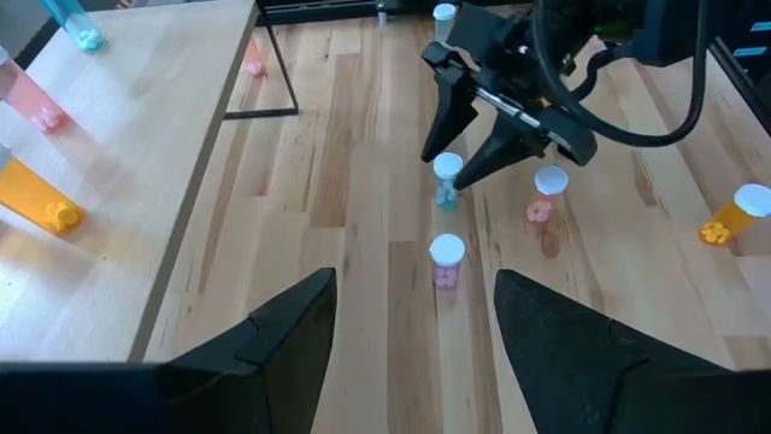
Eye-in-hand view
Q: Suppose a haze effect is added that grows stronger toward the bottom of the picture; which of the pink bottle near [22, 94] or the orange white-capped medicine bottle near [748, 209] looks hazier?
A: The orange white-capped medicine bottle
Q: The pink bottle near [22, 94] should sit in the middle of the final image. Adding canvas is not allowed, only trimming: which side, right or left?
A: Right
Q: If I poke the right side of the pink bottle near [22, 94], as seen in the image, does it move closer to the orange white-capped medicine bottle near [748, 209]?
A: No
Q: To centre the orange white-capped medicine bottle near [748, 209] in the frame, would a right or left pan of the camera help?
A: Right
